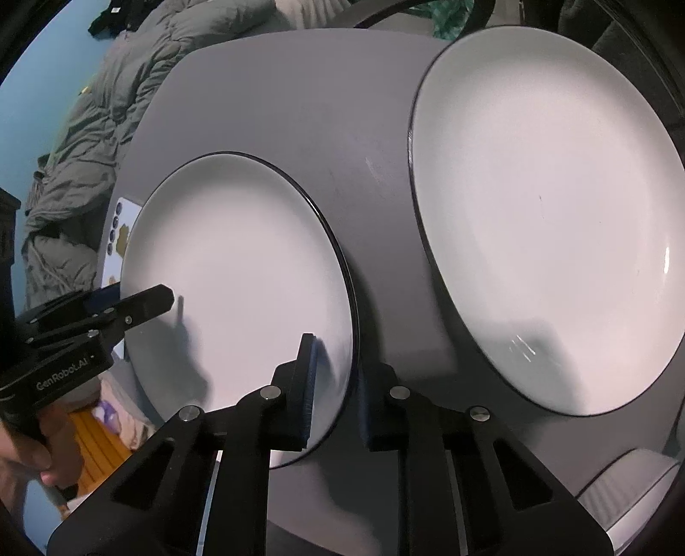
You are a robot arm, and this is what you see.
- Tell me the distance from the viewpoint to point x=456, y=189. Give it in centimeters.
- 9.9 cm.
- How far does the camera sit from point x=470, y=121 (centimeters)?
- 8.9 cm.
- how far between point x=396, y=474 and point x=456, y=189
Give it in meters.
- 0.157 m.
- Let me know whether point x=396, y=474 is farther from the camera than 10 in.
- No.
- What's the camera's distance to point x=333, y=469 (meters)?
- 0.134 m.
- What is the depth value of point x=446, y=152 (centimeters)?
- 9.4 cm.
